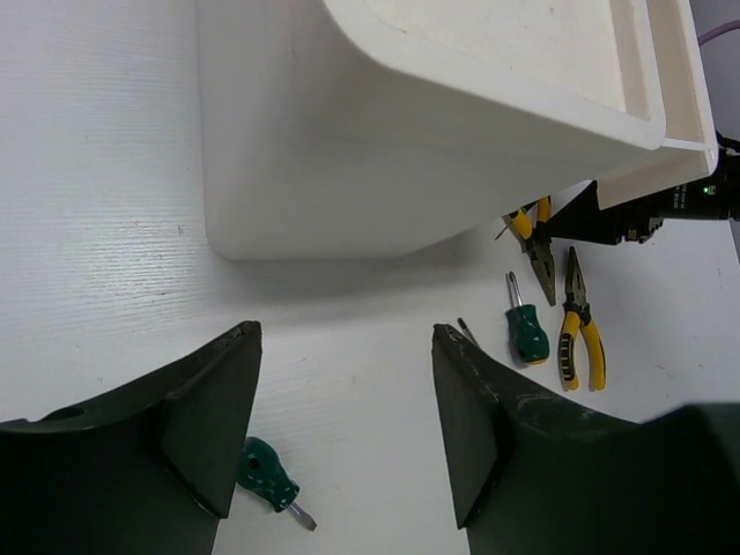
Input: After turning this image 90 degrees to the left, is the green handle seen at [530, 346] in the top or bottom half?
Output: Top
Input: Which half of the frame is the better place to drop a tool that must not touch the green handle, right or left?
Output: Left
